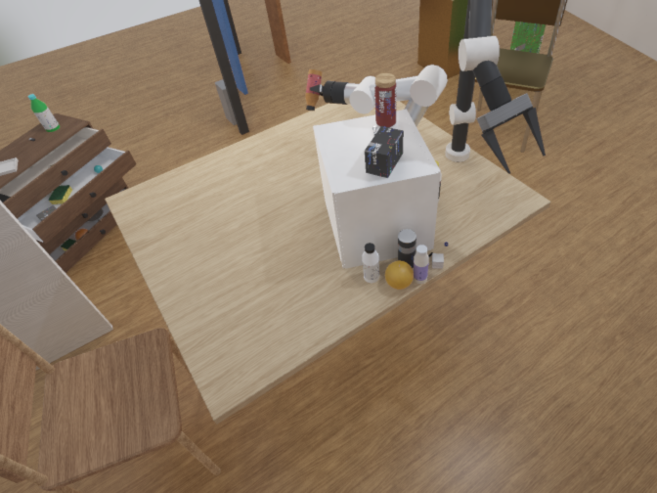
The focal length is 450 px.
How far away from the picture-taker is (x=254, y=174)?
1753 millimetres

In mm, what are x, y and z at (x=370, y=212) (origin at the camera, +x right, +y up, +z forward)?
(116, 93, 1241)

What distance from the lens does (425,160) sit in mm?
1215

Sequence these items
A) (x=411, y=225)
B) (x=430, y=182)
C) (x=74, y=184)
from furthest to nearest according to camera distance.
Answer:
(x=74, y=184) > (x=411, y=225) > (x=430, y=182)

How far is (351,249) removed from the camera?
4.400 ft

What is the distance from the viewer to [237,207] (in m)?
1.640

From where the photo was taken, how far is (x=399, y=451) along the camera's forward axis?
1762 millimetres

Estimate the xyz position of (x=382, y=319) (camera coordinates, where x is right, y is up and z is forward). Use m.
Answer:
(0.264, -0.349, 2.164)

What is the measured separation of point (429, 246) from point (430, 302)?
0.861m

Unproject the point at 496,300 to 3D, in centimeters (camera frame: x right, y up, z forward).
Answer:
(81.9, -26.4, 215.3)

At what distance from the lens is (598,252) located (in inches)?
89.20

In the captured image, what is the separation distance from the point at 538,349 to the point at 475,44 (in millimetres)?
1458

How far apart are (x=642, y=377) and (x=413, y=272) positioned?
129.5 centimetres

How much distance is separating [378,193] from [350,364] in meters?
1.073

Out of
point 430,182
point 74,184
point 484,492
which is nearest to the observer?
point 430,182

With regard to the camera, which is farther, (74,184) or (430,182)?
(74,184)

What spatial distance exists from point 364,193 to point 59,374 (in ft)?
4.141

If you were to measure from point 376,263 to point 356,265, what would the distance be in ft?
0.380

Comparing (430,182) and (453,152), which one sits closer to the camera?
(430,182)

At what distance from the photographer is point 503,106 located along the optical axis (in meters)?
1.027

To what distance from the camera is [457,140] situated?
1.623 meters

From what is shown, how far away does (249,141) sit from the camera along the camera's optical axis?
1.900m

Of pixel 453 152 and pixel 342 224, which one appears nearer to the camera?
pixel 342 224
